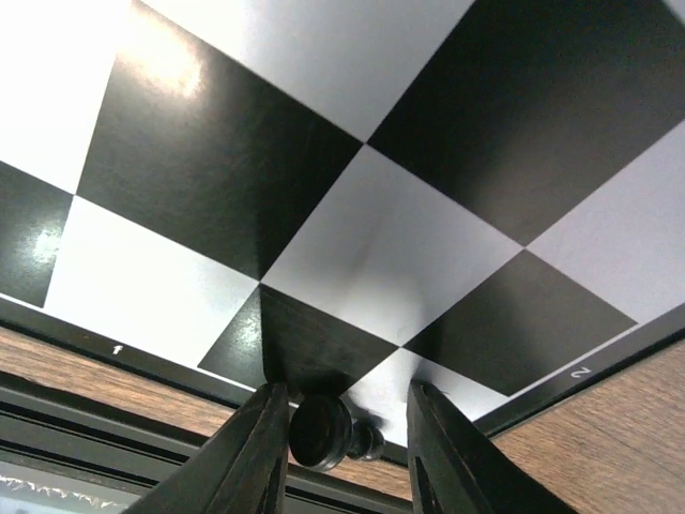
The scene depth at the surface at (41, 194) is six centimetres.
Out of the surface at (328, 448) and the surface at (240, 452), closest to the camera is the surface at (240, 452).
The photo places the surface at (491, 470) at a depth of six centimetres.
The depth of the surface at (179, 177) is six centimetres.
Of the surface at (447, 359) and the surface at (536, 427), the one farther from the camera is the surface at (536, 427).
